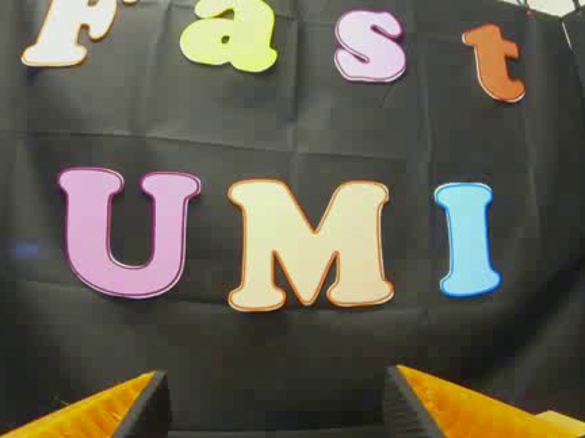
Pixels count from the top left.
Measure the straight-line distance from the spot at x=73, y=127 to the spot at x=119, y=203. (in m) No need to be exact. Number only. 0.23
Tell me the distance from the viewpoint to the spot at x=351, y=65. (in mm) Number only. 916
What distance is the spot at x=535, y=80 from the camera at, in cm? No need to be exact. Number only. 96
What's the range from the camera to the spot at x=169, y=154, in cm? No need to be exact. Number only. 85
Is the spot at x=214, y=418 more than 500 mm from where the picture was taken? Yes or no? Yes
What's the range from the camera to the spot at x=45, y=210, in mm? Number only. 807
